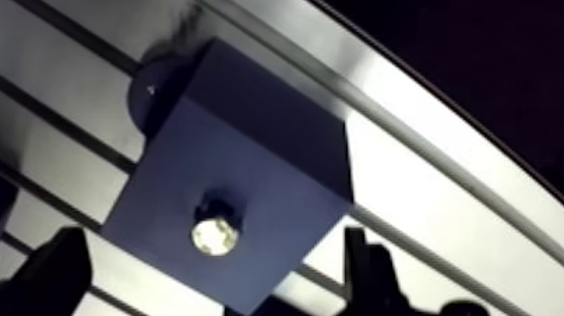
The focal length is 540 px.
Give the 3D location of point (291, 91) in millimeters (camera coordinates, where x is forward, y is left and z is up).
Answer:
(242, -4, 30)

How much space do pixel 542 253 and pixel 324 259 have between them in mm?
131

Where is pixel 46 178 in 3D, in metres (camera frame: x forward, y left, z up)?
(0.284, 0.134, -0.011)

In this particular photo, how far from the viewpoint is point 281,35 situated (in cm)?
24.4

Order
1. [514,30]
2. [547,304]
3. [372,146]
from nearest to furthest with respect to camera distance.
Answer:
[372,146] < [547,304] < [514,30]

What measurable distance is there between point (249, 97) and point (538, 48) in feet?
3.79

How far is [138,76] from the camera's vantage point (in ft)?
0.79

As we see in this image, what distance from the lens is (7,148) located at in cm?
27.6

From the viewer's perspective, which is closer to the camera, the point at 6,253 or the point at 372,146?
the point at 372,146

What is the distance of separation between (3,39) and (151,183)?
12.7cm

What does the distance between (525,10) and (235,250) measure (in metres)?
1.14

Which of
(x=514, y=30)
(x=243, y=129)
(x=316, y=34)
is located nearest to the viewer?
(x=243, y=129)

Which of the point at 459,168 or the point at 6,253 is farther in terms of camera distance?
the point at 6,253

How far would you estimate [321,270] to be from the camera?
302 mm

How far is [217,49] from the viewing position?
0.23 metres

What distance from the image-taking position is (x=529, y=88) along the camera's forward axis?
1.21 metres

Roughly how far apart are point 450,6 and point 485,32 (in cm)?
10.8

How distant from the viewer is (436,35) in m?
1.17

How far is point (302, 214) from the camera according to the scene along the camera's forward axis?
0.653 ft

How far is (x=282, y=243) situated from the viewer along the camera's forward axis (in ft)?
0.68

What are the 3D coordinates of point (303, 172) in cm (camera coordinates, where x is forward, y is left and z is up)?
(19.1, -0.8, -0.5)

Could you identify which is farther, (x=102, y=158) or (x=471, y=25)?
(x=471, y=25)
